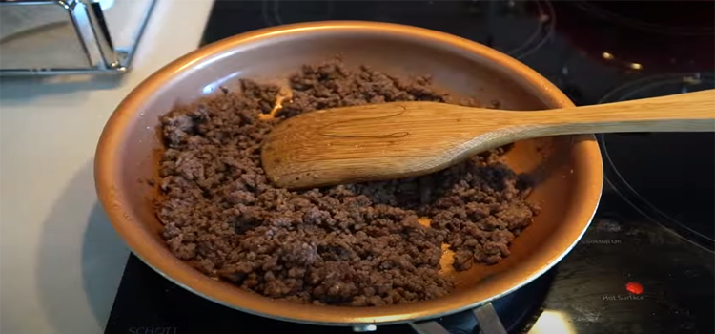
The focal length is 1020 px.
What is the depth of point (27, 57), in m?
0.745
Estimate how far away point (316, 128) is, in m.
0.645
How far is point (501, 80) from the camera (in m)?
0.684
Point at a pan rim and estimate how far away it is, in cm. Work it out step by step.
Position in the image: (289, 307)
Edge pixels: (98, 189), (602, 177)
Apparent span = sqrt((602 - 98)^2 + (189 - 177)^2) = 504 px
Real span: about 28.0 cm
Depth = focal length * real span / apparent span = 1020 * 28.0 / 504 = 56.7 cm
